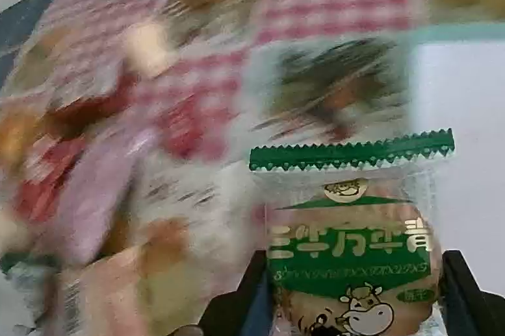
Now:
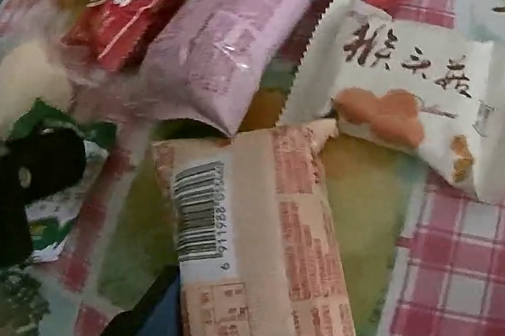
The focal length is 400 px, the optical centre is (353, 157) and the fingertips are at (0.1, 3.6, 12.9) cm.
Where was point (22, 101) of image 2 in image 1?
out of view
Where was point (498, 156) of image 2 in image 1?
[239, 240]
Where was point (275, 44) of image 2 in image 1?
[115, 199]
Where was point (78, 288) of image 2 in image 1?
out of view
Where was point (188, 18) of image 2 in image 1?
[69, 191]
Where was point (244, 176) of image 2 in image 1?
[90, 288]
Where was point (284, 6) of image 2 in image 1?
[113, 178]
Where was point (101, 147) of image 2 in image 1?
[50, 269]
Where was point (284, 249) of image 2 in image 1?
[106, 324]
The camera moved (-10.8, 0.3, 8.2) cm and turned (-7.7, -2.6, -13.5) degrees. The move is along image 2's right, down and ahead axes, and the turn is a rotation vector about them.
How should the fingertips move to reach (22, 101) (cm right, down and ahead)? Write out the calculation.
Match in image 1: out of view, so can't triangulate
Depth by eye ≈ 13.8 cm
Right of the camera ≈ -15.5 cm
Down from the camera ≈ -2.7 cm
Offset = (right, down, depth) − fingertips = (-15.5, -2.7, 13.8) − (0.1, 3.6, 12.9) = (-15.6, -6.3, 0.9) cm
Would closing now pinch that exact spot? no
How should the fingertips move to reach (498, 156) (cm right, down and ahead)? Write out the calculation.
Match in image 1: (239, 240)
Lens distortion: small
With the camera's turn undone = (239, 240) rotated by (7.7, 2.6, 13.5) degrees = (250, 159)
Parallax in x = 250 − 498 = -248 px
Pixels from centre = 250 − 353 = -103 px
Depth = (focal length × move right − pixels from centre × move ahead) ÷ parallax = (400 × (-10.8) − (-103) × 8.2) ÷ (-248) = (-4320 − (-844.6)) ÷ (-248) = -3475.4 ÷ (-248) = 14.0 cm
Right of the camera ≈ 5.3 cm
Down from the camera ≈ 0.0 cm
Offset = (right, down, depth) − fingertips = (5.3, 0.0, 14.0) − (0.1, 3.6, 12.9) = (5.2, -3.6, 1.1) cm
Would closing now pinch that exact spot? no
